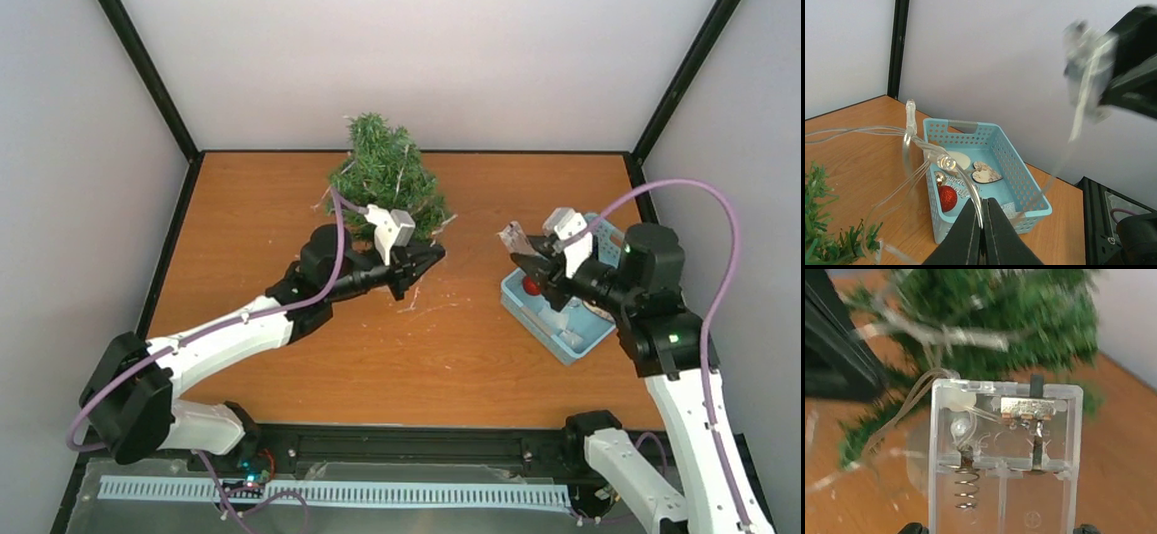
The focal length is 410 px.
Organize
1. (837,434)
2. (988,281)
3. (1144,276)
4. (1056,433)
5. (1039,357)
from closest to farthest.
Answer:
(1056,433) → (988,281) → (1039,357) → (837,434) → (1144,276)

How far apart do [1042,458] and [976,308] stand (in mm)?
216

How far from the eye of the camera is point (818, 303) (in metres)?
0.20

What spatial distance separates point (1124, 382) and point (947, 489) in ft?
2.07

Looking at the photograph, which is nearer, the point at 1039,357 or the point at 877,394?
the point at 877,394

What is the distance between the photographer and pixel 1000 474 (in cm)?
8.7

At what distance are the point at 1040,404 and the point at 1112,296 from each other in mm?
659

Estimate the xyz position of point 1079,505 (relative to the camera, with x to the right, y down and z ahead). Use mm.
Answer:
(120, 126, 489)

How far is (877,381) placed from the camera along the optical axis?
0.633ft

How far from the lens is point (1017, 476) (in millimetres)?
87

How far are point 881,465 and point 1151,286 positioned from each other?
480mm

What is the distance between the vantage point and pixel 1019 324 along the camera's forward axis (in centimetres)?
29.0

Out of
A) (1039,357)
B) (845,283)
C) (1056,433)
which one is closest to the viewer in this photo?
(1056,433)

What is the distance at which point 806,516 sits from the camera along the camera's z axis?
17.58 inches

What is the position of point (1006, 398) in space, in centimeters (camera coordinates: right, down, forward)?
(0.6, -0.1, 8.8)

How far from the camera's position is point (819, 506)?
457 mm

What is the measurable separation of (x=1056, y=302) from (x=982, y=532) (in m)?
0.23

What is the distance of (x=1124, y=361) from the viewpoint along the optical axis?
0.72 metres

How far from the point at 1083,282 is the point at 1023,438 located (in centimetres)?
26.0

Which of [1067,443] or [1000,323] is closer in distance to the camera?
[1067,443]

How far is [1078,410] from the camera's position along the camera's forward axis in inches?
3.45

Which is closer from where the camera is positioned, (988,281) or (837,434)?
(988,281)

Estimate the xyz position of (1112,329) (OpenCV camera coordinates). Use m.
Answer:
(0.234, -0.127, 0.712)
